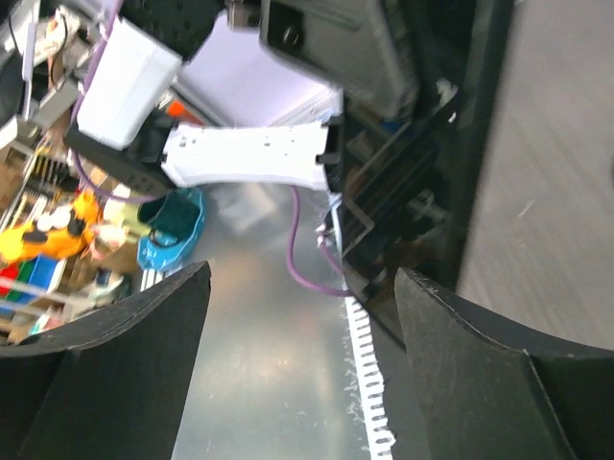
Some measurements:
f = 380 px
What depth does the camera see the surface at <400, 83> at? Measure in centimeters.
Approx. 12.3 cm
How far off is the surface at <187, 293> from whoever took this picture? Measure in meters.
Approx. 0.124 m
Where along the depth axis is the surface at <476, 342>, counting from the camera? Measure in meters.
Approx. 0.078 m
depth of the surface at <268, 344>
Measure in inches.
Approx. 20.5 in
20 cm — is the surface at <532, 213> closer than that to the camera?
Nope
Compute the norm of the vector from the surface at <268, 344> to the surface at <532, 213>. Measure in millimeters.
Approx. 365 mm
